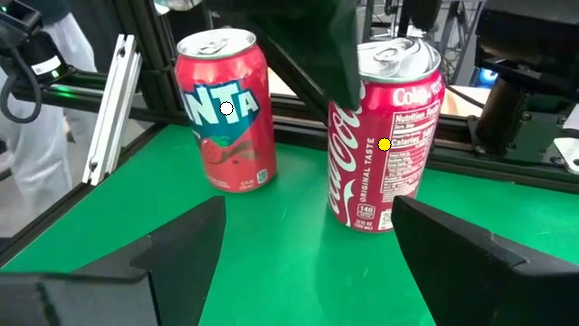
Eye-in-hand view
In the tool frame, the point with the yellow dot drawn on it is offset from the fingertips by four centimetres right, one centimetre up and six centimetres forward.
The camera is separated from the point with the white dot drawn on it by twenty centimetres.
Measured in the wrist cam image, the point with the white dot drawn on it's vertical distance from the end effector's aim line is two centimetres up.
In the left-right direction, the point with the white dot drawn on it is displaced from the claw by five centimetres left.
